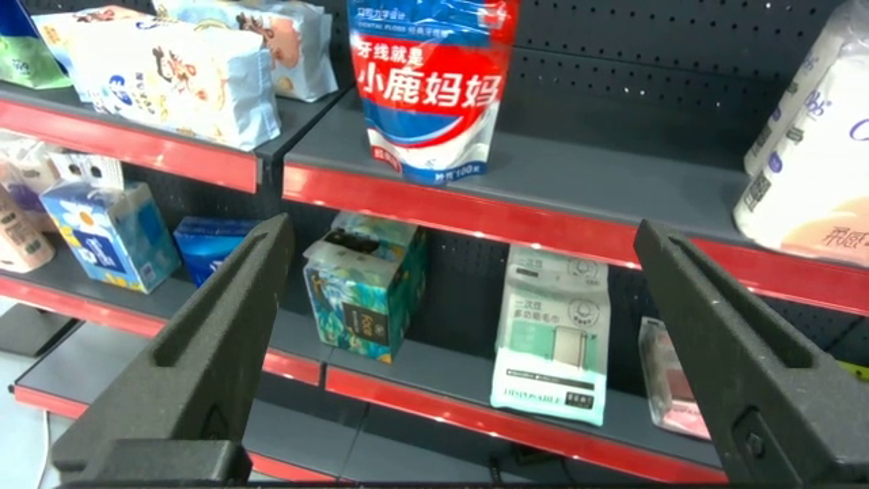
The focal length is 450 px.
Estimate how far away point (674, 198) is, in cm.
45.3
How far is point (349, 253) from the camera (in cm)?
64.2
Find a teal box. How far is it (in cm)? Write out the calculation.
Location: (106, 219)
Edge pixels: (88, 184), (153, 289)
Apparent size = sqrt((153 - 88)^2 + (289 - 184)^2) = 123 px
True size ≈ 20.0 cm
Depth = focal length * true size / apparent size = 450 * 20.0 / 123 = 73.2 cm
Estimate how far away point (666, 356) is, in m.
0.73
